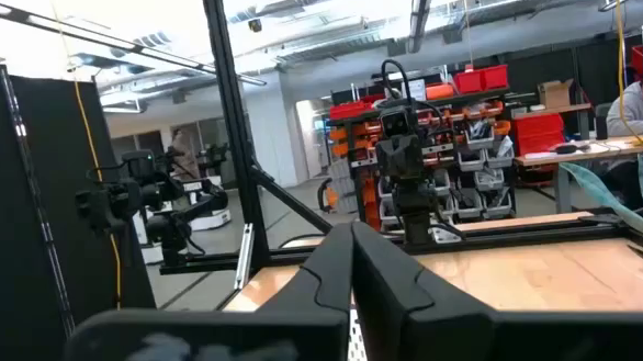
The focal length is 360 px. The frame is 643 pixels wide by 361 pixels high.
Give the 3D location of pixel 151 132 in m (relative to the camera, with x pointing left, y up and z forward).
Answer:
(2.356, 0.669, 4.851)

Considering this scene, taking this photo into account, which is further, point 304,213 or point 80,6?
point 80,6

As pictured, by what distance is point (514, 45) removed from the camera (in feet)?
14.164

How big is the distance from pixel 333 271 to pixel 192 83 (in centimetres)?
522.4

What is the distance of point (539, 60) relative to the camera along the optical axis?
140.78 inches

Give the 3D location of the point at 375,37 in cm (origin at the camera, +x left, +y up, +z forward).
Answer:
(-72.1, 189.9, 470.6)

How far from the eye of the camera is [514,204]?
219.1cm

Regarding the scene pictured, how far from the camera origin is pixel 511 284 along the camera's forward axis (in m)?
0.545

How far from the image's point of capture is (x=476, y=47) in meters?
4.420

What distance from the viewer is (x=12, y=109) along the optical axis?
1458 millimetres

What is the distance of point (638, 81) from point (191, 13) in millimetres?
4130

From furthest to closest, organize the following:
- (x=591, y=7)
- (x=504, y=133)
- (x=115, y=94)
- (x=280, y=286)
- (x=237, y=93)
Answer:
(x=115, y=94)
(x=591, y=7)
(x=504, y=133)
(x=237, y=93)
(x=280, y=286)

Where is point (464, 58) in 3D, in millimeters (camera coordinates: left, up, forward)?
(-1860, 1583, 4610)

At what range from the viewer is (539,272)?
0.569 meters

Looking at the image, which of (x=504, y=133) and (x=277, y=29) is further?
(x=277, y=29)

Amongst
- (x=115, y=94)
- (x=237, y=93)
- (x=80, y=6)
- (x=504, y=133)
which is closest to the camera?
(x=237, y=93)

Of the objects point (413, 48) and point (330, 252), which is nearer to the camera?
point (330, 252)

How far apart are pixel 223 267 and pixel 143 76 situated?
15.713ft

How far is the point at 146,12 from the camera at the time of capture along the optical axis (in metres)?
3.808

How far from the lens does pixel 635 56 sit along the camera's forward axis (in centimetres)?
324.0

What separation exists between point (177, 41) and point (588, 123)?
4.585 meters

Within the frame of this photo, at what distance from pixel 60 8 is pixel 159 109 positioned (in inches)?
65.43

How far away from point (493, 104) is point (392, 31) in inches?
118.13
